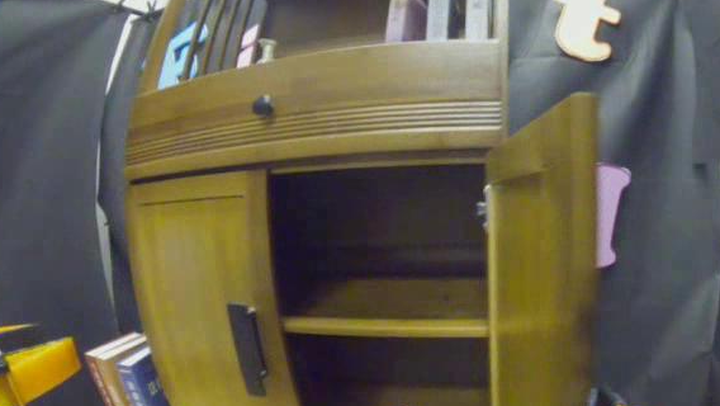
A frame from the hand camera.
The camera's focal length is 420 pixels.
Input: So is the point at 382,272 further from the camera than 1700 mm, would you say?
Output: No.
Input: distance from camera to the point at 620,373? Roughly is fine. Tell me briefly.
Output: About 821 mm.
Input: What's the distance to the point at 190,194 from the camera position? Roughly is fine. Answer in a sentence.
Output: The point at 190,194 sits about 533 mm away.
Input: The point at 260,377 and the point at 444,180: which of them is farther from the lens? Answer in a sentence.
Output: The point at 444,180 is farther.
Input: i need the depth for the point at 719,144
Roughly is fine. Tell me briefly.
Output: About 671 mm.
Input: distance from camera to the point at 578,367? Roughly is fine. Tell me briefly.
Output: Roughly 139 mm from the viewpoint.
